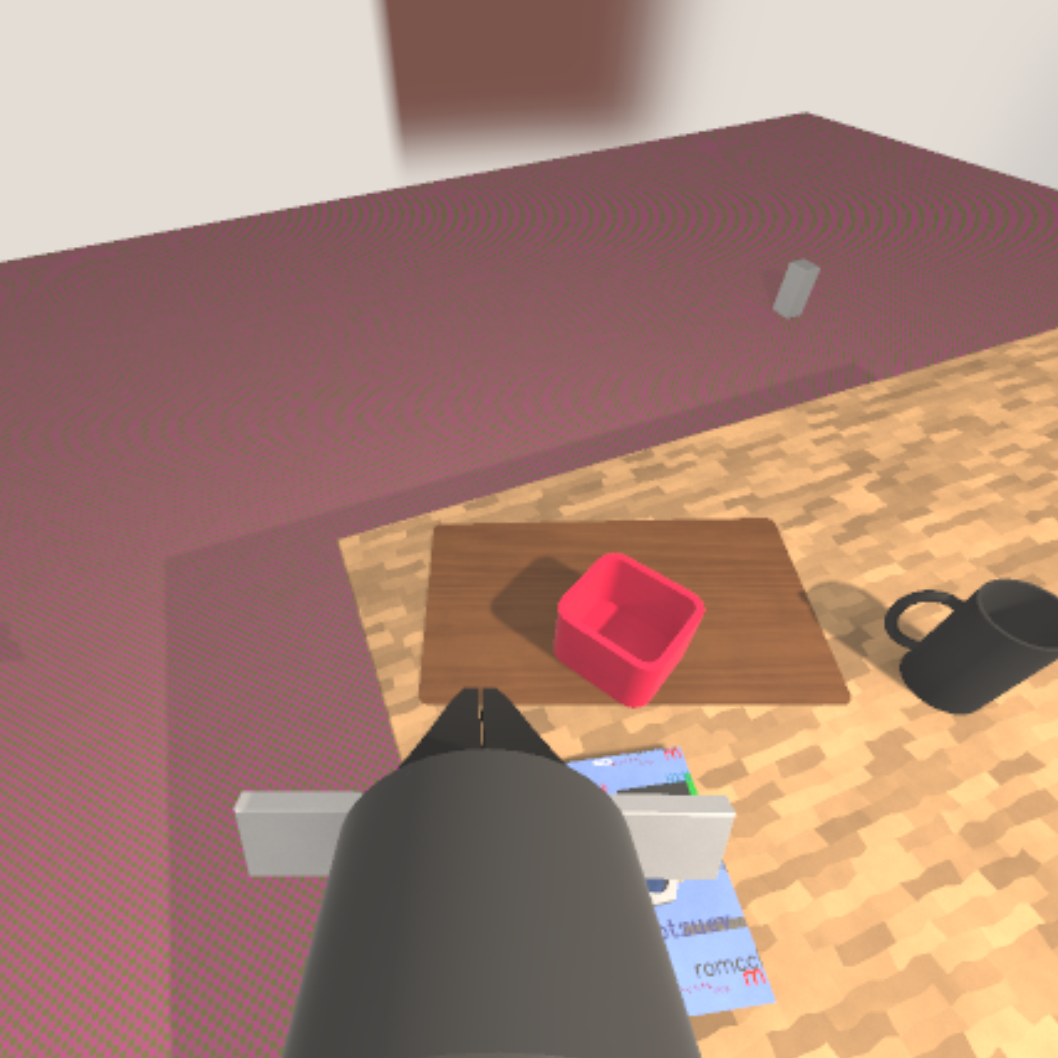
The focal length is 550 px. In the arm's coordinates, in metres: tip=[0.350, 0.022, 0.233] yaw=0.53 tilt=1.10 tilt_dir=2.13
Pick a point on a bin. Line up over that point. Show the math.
Bin: at (630, 623)
Going straight down, the gripper lands at: (495, 872)
Offset right in the picture ≈ 0.140 m
Offset up in the picture ≈ 0.227 m
Picture right, in the arm's axes = (cos(yaw), sin(yaw)) = (cos(0.53), sin(0.53)) = (0.863, 0.506)
Picture up, in the arm's axes = (-sin(yaw), cos(yaw)) = (-0.506, 0.863)
Move = offset right * picture right + offset up * picture up = 0.140 * (0.863, 0.506) + 0.227 * (-0.506, 0.863) = (0.006, 0.267) m
Goal = tip + move = (0.350, 0.022) + (0.006, 0.267) = (0.356, 0.289) m
Length of the move = sqrt(0.006^2 + 0.267^2) = 0.267 m
Already lined up (within 0.02 m)? 0.267 >= 0.02, so no
